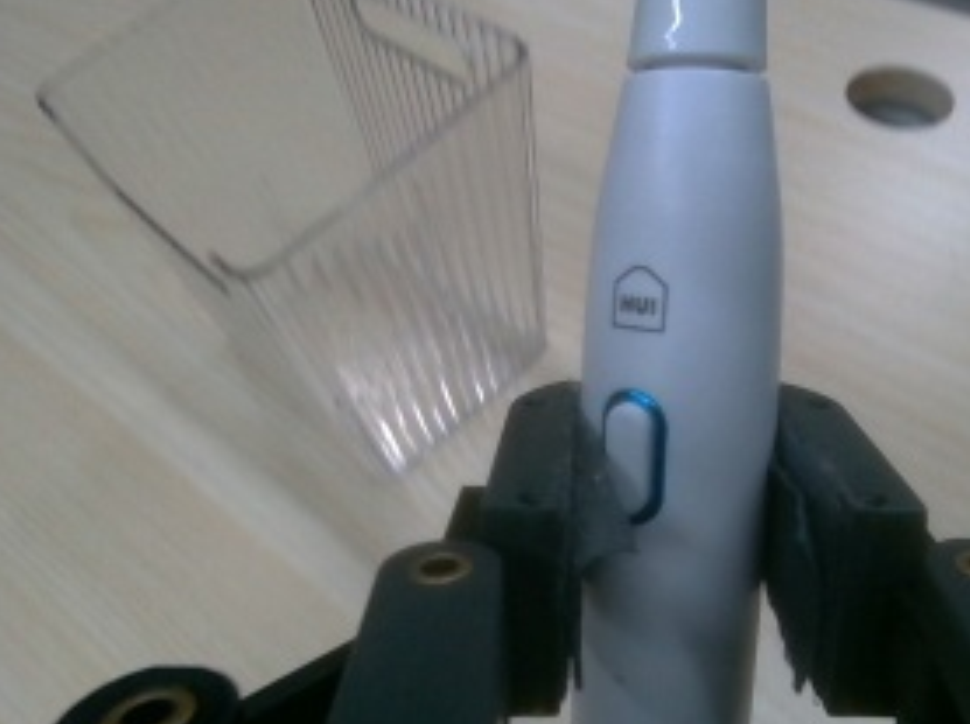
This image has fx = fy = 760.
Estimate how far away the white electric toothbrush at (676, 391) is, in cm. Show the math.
True size: about 2.3 cm
Edges: (582, 389), (775, 394)
Size in the image = sqrt((775 - 582)^2 + (394 - 389)^2) = 193 px
Distance from the camera = focal length * true size / size in the image = 760 * 2.3 / 193 = 9.1 cm
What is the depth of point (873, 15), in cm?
39.6
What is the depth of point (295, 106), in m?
0.255
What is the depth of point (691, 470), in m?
0.087
